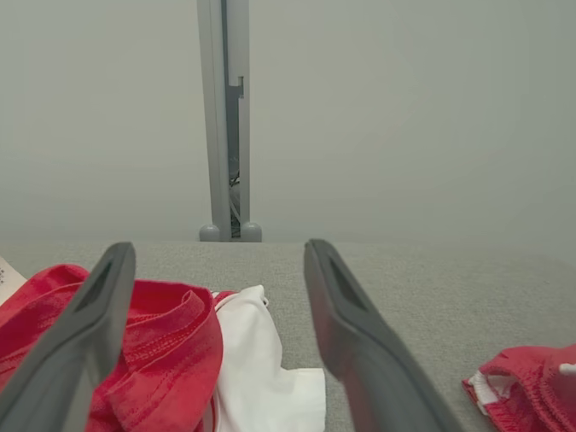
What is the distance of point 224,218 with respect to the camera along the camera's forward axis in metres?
0.772

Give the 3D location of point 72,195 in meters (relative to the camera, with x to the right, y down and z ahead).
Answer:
(-0.394, -0.039, 0.717)

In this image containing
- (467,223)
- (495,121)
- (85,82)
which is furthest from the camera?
(467,223)

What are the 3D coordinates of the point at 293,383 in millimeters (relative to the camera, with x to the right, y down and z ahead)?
(2, 107, 272)

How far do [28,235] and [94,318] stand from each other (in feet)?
2.676

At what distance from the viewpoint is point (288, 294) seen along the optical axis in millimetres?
380

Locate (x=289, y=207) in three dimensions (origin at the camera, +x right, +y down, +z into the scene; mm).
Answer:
(0, -16, 772)

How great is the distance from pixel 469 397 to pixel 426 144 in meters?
0.510

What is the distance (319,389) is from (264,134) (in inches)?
19.92

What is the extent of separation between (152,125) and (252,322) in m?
0.524

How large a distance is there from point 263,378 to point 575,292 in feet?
1.108

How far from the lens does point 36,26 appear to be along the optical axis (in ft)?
1.944

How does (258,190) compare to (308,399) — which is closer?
(308,399)

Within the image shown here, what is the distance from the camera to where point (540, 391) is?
25.7 cm

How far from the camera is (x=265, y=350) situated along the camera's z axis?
0.249 metres

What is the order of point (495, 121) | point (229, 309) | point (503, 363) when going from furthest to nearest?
point (495, 121) → point (503, 363) → point (229, 309)

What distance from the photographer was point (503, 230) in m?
0.813

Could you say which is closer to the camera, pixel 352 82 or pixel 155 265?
pixel 155 265

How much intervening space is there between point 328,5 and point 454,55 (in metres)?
0.202

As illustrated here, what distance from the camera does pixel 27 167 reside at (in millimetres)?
687

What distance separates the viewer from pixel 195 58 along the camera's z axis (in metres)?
0.640

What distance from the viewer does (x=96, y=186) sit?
715 mm
